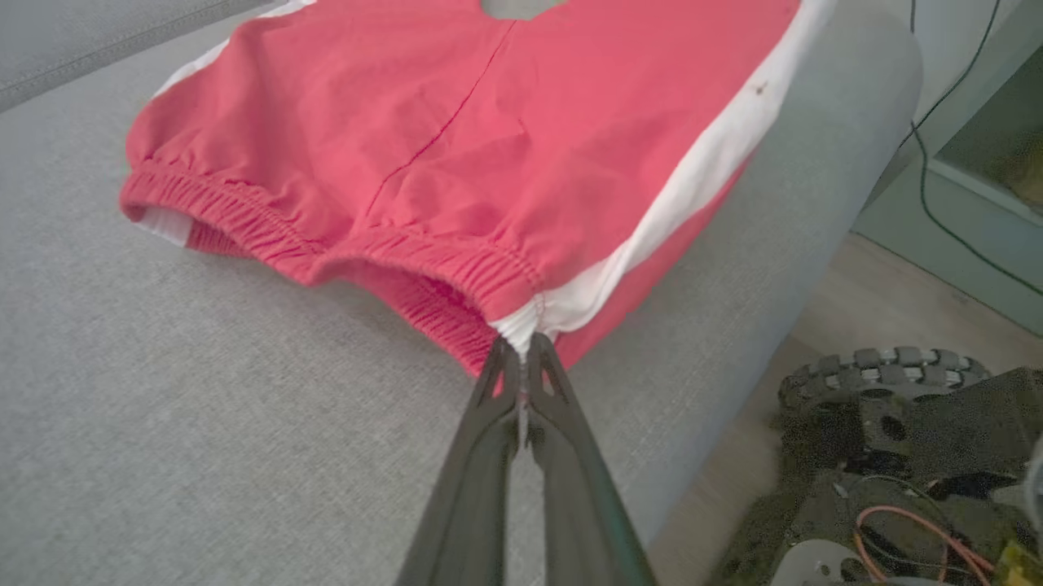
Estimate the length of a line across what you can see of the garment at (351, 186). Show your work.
Physical size ≈ 22.9 cm
Endpoints: (125, 186), (728, 186)
Size in the image = 728 - 125 = 603 px
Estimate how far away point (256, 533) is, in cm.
13.3
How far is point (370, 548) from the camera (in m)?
0.14
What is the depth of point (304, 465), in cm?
14.4
